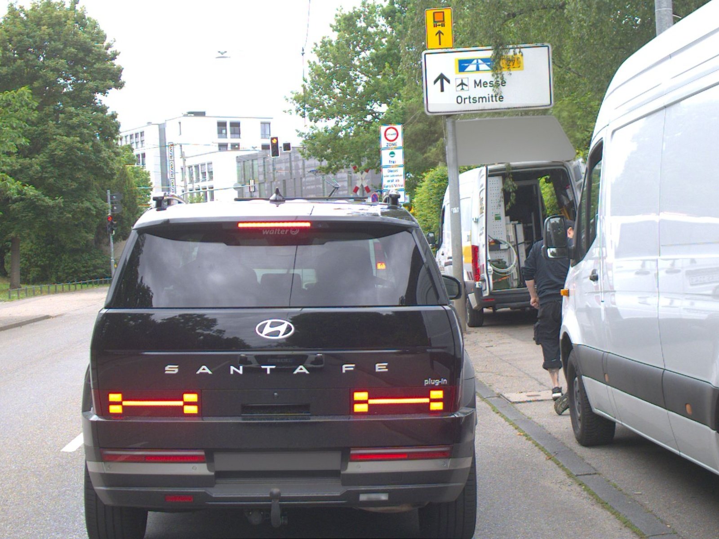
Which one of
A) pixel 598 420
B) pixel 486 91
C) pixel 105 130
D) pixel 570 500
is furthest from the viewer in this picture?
pixel 105 130

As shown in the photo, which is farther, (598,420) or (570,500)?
(598,420)

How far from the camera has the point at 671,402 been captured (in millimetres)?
8028

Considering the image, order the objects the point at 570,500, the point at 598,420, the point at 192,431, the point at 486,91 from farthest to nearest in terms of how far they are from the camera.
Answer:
1. the point at 486,91
2. the point at 598,420
3. the point at 570,500
4. the point at 192,431

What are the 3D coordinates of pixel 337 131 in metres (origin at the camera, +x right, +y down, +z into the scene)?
(-0.99, -6.11, 68.59)

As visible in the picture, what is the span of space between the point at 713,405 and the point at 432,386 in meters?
1.41

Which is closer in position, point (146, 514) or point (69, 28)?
point (146, 514)

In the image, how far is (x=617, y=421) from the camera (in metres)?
9.89

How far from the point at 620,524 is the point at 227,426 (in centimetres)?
267

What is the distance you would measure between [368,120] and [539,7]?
37.0 m

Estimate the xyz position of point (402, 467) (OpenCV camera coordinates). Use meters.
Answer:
(0.19, 0.85, 6.68)

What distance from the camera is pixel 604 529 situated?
8193mm

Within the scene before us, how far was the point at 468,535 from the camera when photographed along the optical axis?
7517 millimetres

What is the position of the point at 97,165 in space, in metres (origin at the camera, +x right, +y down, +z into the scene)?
(-10.24, -4.07, 60.07)

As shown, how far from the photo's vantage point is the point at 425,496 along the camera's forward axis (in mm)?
6682

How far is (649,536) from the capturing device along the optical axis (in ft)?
25.8

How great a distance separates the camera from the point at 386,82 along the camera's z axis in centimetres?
6319

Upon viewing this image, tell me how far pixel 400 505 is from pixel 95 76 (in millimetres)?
54897

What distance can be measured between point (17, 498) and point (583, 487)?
347cm

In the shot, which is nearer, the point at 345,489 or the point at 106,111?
the point at 345,489

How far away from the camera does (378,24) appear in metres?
64.1

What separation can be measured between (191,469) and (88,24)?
182ft

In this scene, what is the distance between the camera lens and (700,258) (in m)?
7.36
